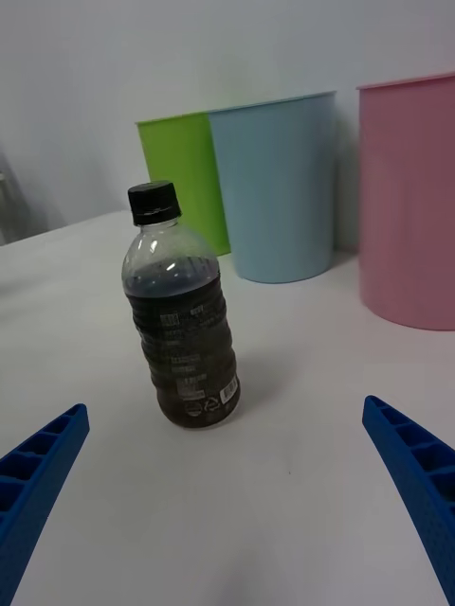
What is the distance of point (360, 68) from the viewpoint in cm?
45.6

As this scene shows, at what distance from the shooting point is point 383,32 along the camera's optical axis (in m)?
0.423

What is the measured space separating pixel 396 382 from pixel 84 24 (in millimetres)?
1005

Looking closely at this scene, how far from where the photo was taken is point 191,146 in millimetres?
552

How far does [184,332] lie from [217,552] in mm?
131

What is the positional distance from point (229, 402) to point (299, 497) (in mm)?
87

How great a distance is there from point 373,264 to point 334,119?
19.9 cm

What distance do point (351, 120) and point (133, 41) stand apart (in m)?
0.527

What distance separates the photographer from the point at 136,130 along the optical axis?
0.874 metres

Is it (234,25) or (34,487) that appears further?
(234,25)

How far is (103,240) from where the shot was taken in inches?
32.90

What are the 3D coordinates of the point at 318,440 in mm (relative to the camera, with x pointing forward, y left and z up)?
(269, -69, -98)

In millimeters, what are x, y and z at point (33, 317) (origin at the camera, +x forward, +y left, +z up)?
(523, 268, -17)

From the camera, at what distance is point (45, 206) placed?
162.5 centimetres

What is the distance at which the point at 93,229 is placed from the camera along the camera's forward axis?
0.943 metres

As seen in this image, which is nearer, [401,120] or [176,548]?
[176,548]

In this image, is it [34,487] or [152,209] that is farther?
[152,209]

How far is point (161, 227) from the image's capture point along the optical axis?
0.237m

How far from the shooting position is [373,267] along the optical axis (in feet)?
1.272

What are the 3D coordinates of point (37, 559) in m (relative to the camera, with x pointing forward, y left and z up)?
(0.219, 0.111, -0.151)

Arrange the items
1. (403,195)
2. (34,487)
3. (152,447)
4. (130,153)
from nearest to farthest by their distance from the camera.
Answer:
(34,487) < (152,447) < (403,195) < (130,153)

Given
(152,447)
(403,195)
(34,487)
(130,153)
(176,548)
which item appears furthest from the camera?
(130,153)

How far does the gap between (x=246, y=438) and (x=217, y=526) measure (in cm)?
6.9
